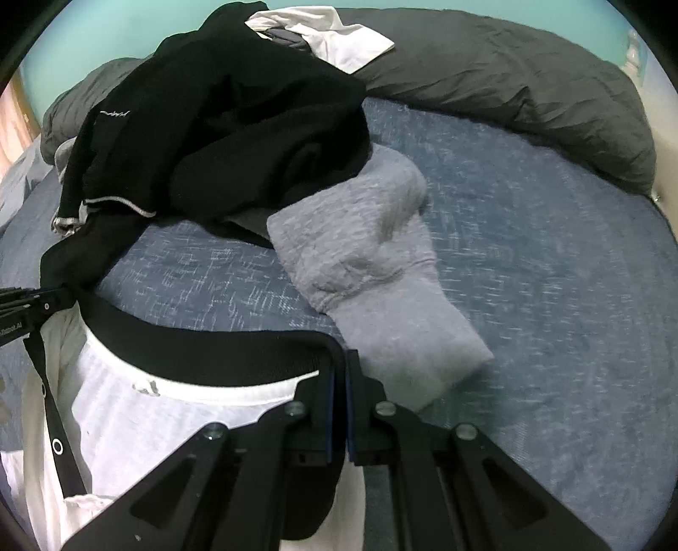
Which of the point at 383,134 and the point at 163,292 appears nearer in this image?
the point at 163,292

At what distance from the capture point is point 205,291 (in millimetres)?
168

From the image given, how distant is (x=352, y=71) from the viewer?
290mm

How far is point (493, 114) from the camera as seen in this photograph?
29.9 centimetres

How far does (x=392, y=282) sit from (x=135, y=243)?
0.24 metres

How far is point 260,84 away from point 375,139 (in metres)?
0.16

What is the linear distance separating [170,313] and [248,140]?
0.445 ft

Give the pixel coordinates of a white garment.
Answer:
(127, 416)

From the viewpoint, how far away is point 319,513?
0.274 feet

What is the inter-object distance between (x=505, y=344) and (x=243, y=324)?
0.17m

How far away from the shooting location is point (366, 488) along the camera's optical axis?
0.11 m

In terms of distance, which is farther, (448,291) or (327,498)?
(448,291)

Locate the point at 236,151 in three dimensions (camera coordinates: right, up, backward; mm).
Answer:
(-72, 97, -152)

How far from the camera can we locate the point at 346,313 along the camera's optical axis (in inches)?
5.78

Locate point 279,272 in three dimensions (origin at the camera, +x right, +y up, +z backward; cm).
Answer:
(-4.1, 1.3, -17.5)

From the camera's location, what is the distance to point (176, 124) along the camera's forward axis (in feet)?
0.49

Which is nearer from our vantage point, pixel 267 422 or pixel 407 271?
pixel 267 422

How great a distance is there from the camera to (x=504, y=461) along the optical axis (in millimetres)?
48
